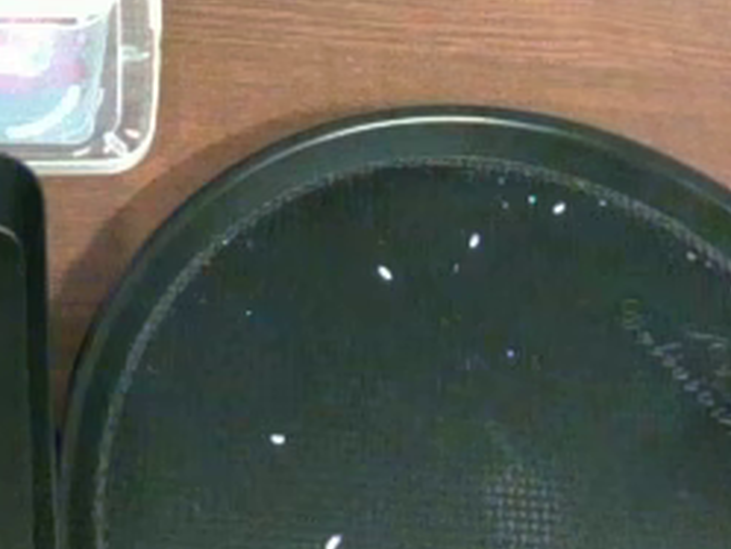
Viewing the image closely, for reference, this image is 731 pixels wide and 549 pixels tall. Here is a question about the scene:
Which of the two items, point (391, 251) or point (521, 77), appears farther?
point (521, 77)

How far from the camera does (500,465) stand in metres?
0.39

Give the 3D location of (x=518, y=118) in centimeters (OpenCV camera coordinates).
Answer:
(6.7, -7.0, 45.8)

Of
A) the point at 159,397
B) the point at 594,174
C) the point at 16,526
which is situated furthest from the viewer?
the point at 594,174

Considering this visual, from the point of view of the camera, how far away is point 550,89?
1.658 ft

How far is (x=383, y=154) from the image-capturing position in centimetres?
44.5

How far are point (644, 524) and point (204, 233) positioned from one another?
0.21 meters

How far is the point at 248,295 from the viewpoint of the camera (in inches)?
15.65

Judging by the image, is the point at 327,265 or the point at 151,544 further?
the point at 327,265

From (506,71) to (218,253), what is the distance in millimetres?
189

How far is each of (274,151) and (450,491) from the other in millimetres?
159

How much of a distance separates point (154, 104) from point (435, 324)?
0.16 metres

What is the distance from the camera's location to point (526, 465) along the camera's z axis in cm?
39.4

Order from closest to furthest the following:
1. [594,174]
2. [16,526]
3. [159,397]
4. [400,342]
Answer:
[16,526]
[159,397]
[400,342]
[594,174]

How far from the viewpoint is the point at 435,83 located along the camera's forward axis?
488 millimetres

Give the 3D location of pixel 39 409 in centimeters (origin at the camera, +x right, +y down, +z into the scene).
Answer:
(-12.2, 5.0, 34.2)

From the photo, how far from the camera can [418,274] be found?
0.42 metres

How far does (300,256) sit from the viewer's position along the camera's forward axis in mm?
413

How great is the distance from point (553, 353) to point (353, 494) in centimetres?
11.2

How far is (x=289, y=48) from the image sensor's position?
476 mm

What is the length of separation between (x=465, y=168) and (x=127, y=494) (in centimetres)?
21.9

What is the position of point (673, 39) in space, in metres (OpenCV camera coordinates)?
(0.159, -0.123, 0.545)
